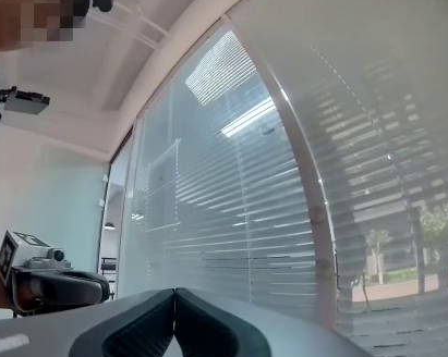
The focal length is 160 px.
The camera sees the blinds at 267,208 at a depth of 0.390m.
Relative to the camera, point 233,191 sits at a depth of 0.473m.
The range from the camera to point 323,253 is 0.274m.
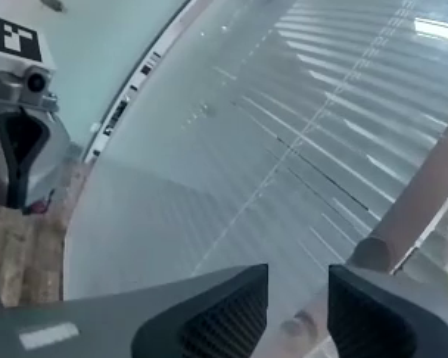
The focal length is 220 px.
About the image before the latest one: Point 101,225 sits 1.361m from the camera.
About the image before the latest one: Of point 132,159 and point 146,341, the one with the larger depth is point 132,159.
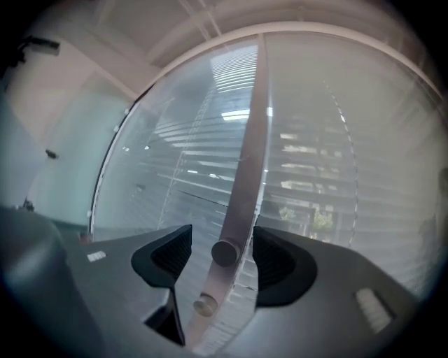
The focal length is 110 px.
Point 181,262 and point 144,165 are 0.299m apart.
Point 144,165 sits 0.270m from the camera.
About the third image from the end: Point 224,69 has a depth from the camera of 0.679m.
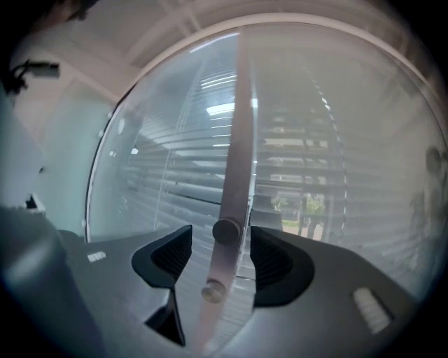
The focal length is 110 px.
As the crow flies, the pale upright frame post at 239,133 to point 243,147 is 0.024m.
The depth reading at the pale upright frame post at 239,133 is 0.139m.
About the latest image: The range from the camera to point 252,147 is 0.129m.
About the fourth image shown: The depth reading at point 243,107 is 0.153m.
